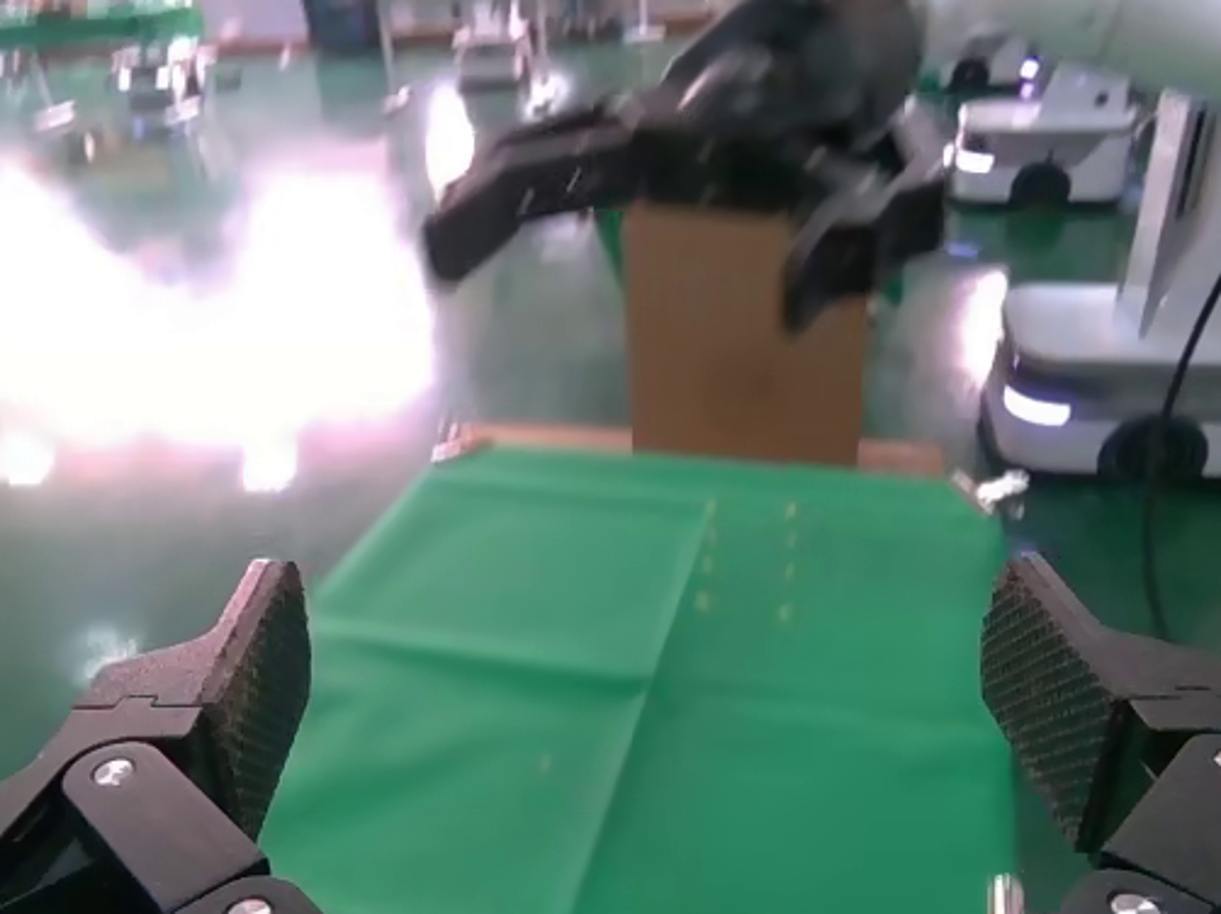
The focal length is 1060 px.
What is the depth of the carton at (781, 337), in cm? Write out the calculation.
Physical span ≈ 39.3 cm
Edge pixels: (628, 326), (868, 344)
Apparent span = √((868 - 628)² + (344 - 326)²) = 241 px
Depth = focal length · physical span / apparent span = 1060 · 39.3 / 241 = 172.9 cm
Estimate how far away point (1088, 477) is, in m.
2.248
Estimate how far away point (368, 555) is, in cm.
99.6
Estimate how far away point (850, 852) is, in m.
0.710
